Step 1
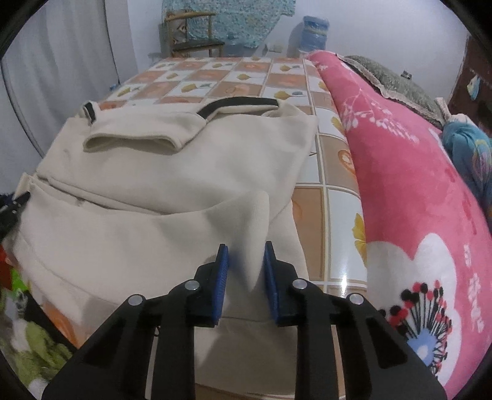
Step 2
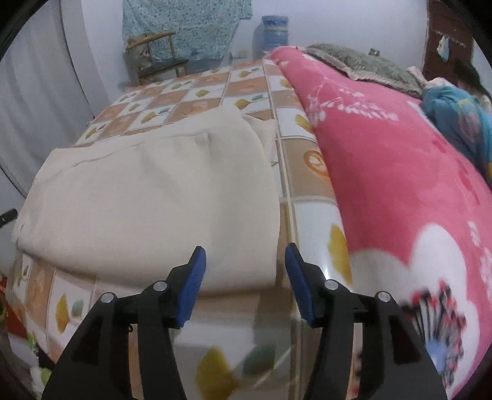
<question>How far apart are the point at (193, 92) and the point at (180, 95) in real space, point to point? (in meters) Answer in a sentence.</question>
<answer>The actual distance between the point at (193, 92) and the point at (180, 95) is close to 0.032 metres.</answer>
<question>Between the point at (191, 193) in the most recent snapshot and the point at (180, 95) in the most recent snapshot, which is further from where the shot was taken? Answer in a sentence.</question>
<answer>Depth comparison of the point at (180, 95) in the most recent snapshot and the point at (191, 193) in the most recent snapshot: the farther is the point at (180, 95) in the most recent snapshot.</answer>
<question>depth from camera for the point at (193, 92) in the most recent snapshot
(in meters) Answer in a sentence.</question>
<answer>The depth of the point at (193, 92) in the most recent snapshot is 0.391 metres.</answer>
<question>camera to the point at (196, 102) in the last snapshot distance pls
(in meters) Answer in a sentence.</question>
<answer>The picture puts the point at (196, 102) in the last snapshot at a depth of 0.352 metres.</answer>
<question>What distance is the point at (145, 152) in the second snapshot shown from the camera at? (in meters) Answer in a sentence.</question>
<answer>Seen from the camera, the point at (145, 152) in the second snapshot shown lies at a depth of 0.183 metres.</answer>
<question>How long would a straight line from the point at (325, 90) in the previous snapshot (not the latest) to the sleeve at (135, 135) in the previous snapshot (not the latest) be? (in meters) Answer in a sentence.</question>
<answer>The distance of the point at (325, 90) in the previous snapshot (not the latest) from the sleeve at (135, 135) in the previous snapshot (not the latest) is about 0.392 metres.</answer>
